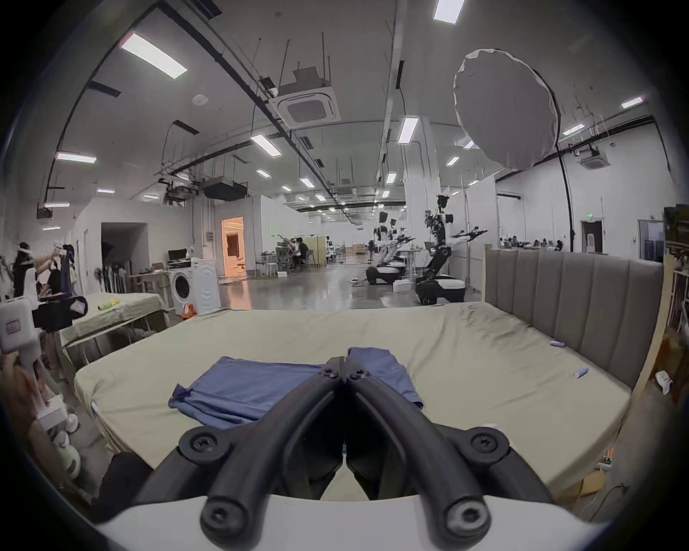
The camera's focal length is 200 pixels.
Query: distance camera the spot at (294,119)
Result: 2.93m
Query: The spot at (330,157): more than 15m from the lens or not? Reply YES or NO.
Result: NO
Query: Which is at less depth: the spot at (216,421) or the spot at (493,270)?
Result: the spot at (216,421)
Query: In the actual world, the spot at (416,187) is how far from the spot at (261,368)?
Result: 6.65m
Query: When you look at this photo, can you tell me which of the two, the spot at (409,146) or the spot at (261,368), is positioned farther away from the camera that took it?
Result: the spot at (409,146)
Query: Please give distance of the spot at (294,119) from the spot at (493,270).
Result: 3.85m
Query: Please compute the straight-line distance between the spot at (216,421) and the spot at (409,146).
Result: 7.45m
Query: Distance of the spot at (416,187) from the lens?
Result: 5.89m
